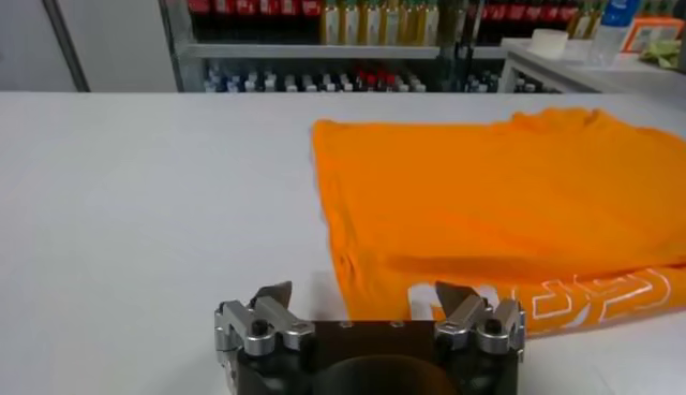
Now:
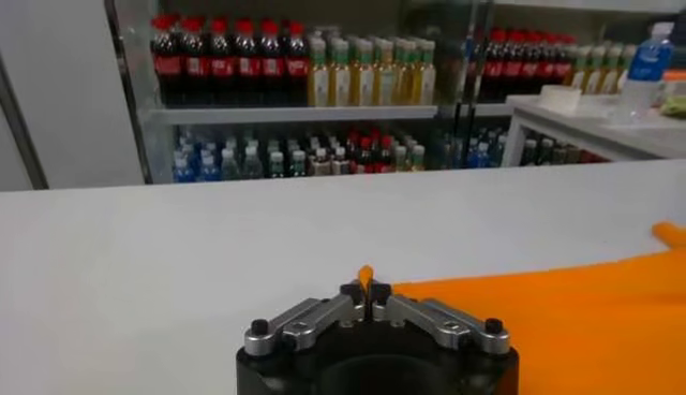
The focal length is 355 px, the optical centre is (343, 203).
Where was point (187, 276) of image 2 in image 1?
[218, 139]
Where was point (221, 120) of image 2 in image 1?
[244, 55]
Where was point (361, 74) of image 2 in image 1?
[369, 15]
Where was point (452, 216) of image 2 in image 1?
[394, 119]
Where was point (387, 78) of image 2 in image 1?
[393, 19]
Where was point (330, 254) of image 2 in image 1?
[305, 134]
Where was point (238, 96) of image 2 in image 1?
[259, 33]
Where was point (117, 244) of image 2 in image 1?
[177, 123]
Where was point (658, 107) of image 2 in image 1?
[638, 53]
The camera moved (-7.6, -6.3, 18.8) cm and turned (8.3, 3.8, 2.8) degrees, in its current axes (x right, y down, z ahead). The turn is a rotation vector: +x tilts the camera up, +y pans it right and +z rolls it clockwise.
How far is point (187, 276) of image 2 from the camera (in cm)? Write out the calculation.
Same point in image 1: (218, 139)
Lens distortion: small
Corrected for the turn = (218, 139) rotated by (-8.3, -3.8, -2.8) degrees = (191, 197)
Shift in y = 197 - 276 = -79 px
Pixels from centre = 197 - 203 = -6 px
Depth = (focal length * move down - pixels from centre * move ahead) / shift = (355 * (-6.3) - (-6) * 18.8) / (-79) = (-2236.5 - (-112.8)) / (-79) = -2123.7 / (-79) = 26.9 cm
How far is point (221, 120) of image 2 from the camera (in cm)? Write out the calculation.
Same point in image 1: (244, 55)
Lens distortion: small
Corrected for the turn = (244, 55) rotated by (-8.3, -3.8, -2.8) degrees = (218, 115)
Shift in y = 115 - 120 = -5 px, too small to triangulate
Depth: about 103.7 cm
